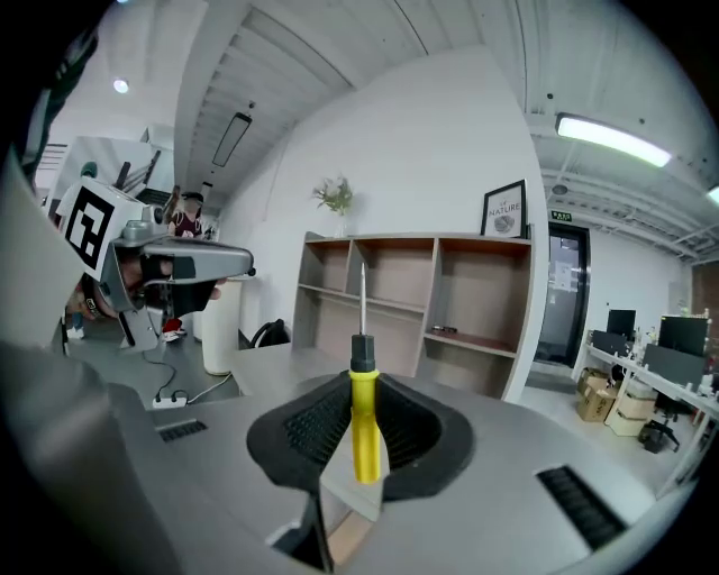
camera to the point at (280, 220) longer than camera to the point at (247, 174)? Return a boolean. false
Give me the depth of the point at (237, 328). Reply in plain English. Estimated at 3.8 feet.
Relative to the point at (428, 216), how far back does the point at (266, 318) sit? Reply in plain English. Around 2.3 feet, I think.
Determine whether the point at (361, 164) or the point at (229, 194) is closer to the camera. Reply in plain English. Looks like the point at (361, 164).
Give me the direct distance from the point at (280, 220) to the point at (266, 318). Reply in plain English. About 2.8 feet apart.
